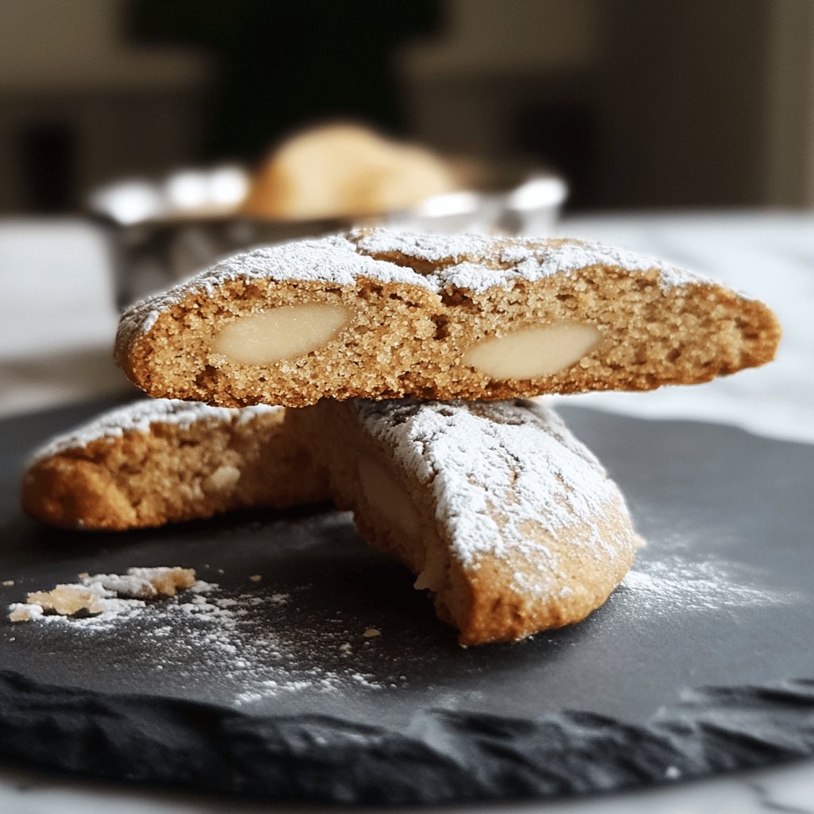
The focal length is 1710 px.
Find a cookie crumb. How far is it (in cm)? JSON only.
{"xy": [102, 594], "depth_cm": 26.6}
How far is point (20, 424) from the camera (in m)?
0.35
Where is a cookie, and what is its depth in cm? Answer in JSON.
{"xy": [438, 323], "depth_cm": 27.8}
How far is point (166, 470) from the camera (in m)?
0.29
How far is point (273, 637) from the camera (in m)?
0.25
